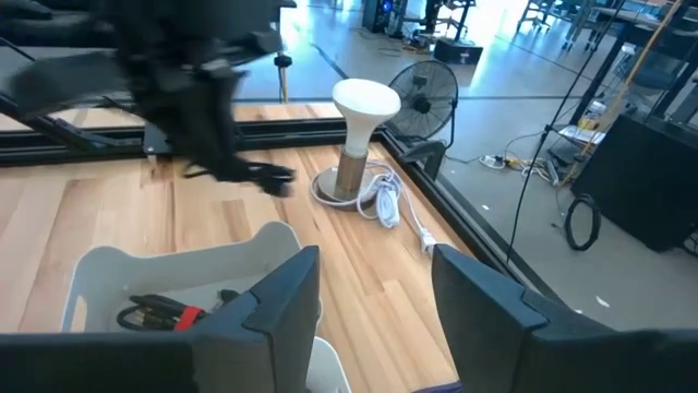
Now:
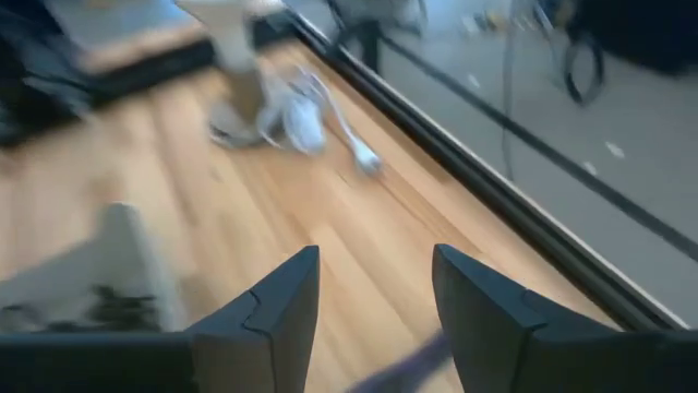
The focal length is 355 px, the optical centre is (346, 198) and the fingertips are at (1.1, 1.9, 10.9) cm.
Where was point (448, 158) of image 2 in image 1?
[488, 257]
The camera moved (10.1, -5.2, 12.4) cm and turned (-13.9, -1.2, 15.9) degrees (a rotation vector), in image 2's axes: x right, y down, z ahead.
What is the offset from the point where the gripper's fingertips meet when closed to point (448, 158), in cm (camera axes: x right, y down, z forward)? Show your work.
Same point in image 1: (488, 257)
Lens distortion: small
With the camera's turn undone = (488, 257) rotated by (13.9, 1.2, -15.9) degrees = (496, 129)
Shift in x = 496 − 448 = 48 px
Pixels from centre = 496 − 346 = 150 px
Depth = (focal length × move right − pixels from centre × move ahead) / shift = (355 × 10.1 − 150 × 12.4) / 48 = (3585.5 − 1860) / 48 = 1725.5 / 48 = 35.9 cm
Right of the camera = (x − centre x) × depth / focal length = (448 − 346) × 35.9 / 355 = 10.3 cm
Down from the camera = (y − centre y) × depth / focal length = (158 − 198) × 35.9 / 355 = -4.0 cm
Offset = (right, down, depth) − fingertips = (10.3, -4.0, 35.9) − (1.1, 1.9, 10.9) = (9.2, -5.9, 25.0) cm
Between the fingers? no
